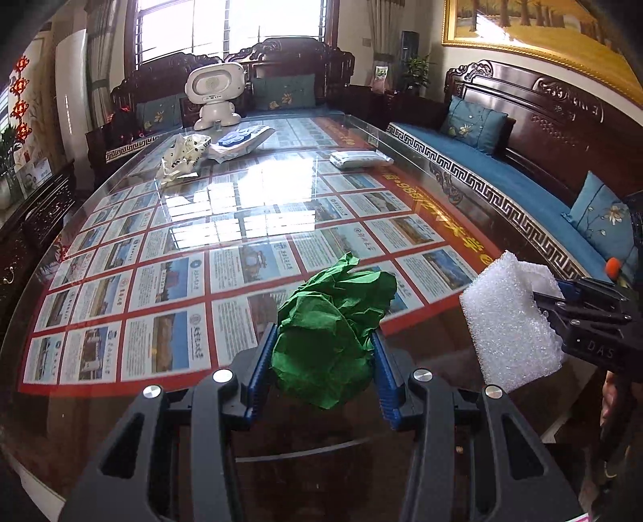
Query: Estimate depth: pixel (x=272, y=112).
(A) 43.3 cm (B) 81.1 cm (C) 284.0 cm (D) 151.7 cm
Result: (D) 151.7 cm
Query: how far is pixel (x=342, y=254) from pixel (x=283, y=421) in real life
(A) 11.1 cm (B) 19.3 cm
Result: (B) 19.3 cm
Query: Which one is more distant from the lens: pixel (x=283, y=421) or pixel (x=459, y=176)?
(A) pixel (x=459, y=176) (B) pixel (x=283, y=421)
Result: (A) pixel (x=459, y=176)
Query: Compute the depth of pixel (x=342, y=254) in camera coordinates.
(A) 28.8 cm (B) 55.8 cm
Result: (A) 28.8 cm
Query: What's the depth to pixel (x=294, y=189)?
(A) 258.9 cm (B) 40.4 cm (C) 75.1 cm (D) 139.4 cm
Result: (B) 40.4 cm
